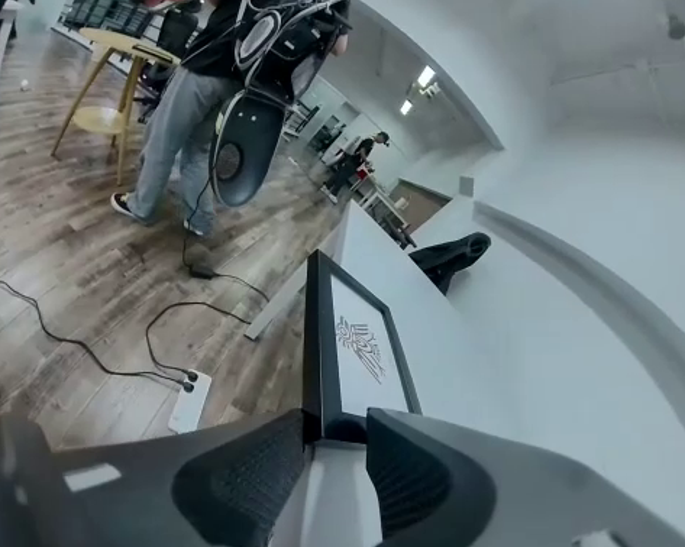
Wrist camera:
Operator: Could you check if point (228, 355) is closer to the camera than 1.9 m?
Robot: Yes
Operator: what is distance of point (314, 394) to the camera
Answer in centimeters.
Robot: About 9.9 cm from the camera.
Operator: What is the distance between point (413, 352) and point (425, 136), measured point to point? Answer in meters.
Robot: I'd say 6.814 m.
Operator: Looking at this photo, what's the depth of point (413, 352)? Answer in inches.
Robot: Roughly 10.9 in.
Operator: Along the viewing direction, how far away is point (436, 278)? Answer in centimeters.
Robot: Its depth is about 168.9 cm.
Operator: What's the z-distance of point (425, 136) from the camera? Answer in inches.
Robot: Looks like 214.1 in.
